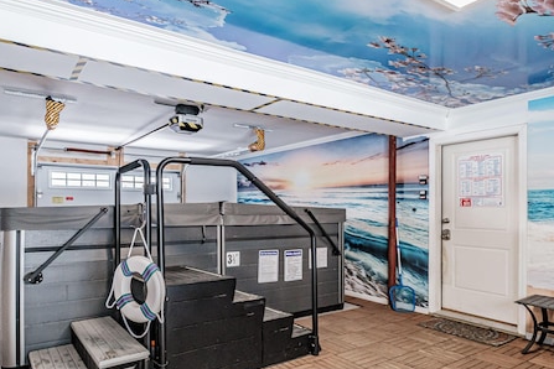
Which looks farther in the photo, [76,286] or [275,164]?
[275,164]

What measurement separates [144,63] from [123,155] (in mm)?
5078

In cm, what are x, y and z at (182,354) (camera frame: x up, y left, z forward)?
(-129, 72, 280)

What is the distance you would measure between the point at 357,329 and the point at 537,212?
223 cm

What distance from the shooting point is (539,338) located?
4096 millimetres

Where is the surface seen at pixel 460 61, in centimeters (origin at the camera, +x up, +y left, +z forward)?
(101, -149, 345)

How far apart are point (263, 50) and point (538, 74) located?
257 cm

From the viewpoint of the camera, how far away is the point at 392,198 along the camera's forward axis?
5574 millimetres

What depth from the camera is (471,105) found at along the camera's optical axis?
486 cm

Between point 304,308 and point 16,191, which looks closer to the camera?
point 304,308

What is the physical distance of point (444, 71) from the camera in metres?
3.66

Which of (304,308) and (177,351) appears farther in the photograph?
(304,308)

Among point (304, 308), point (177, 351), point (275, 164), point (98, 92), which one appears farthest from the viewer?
point (275, 164)

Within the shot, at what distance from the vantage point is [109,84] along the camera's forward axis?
3079mm

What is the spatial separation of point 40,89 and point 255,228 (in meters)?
2.76

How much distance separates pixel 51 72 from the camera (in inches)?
108

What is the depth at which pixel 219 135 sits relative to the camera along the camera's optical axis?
21.5ft

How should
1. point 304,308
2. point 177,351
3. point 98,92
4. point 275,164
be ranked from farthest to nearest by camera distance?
point 275,164 > point 304,308 > point 98,92 > point 177,351

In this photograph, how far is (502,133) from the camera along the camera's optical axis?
4.62 meters

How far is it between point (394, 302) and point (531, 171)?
2230mm

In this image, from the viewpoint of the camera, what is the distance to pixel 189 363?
2.82 meters

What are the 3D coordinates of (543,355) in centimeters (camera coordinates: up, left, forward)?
(-163, -248, 384)

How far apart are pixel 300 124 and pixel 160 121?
78.7 inches
